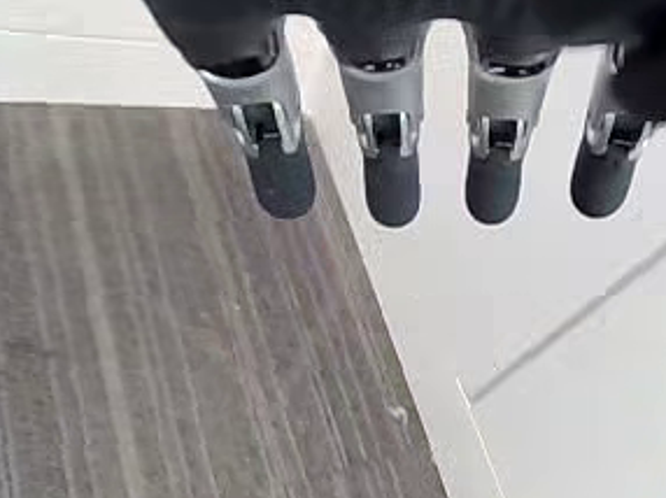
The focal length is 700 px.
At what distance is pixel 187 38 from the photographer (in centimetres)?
10.5

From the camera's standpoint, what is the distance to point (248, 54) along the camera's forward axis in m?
0.113

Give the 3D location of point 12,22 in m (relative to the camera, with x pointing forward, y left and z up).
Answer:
(0.681, 0.276, 0.203)

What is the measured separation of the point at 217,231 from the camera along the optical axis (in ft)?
2.432

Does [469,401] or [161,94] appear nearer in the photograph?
[469,401]

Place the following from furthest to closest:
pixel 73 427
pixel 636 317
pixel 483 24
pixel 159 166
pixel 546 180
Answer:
pixel 159 166
pixel 73 427
pixel 546 180
pixel 636 317
pixel 483 24

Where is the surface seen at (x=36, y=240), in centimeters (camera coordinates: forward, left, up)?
(69.2, 25.6, 1.0)

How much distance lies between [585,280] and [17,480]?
45.2 cm

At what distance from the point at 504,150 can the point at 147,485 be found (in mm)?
550

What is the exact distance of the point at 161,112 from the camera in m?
0.788

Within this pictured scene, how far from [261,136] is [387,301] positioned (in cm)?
61.6

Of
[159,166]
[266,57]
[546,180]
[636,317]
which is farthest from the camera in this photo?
[159,166]

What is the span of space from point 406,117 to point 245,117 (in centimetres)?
3.1

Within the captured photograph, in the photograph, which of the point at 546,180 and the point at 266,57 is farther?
the point at 546,180

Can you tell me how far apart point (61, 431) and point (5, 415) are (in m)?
0.042

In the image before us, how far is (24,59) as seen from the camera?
71.0 centimetres

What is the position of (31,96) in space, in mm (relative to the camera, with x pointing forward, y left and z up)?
(755, 287, 152)

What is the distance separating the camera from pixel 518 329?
0.570 meters

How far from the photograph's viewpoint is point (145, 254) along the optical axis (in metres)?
0.712

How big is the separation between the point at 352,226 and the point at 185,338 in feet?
0.690

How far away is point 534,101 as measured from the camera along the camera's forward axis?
12.9 centimetres

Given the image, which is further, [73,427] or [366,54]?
[73,427]

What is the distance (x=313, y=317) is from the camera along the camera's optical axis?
72.4 centimetres
